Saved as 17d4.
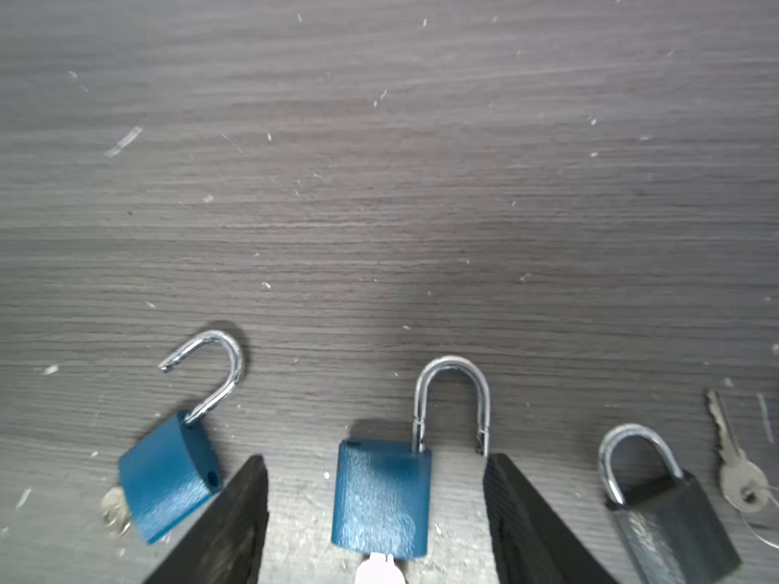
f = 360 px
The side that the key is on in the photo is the right.
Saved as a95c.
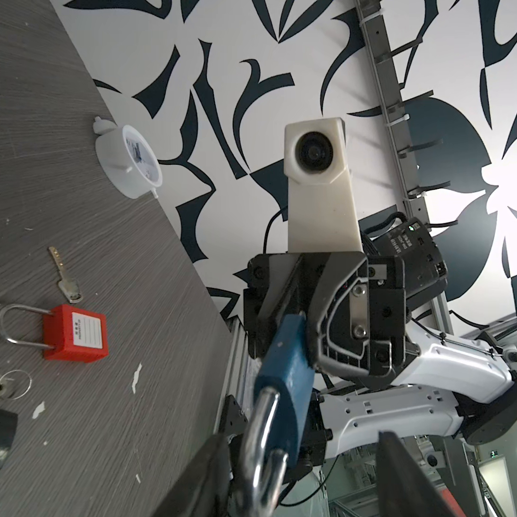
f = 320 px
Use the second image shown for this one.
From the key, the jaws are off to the right as seen in the photo.
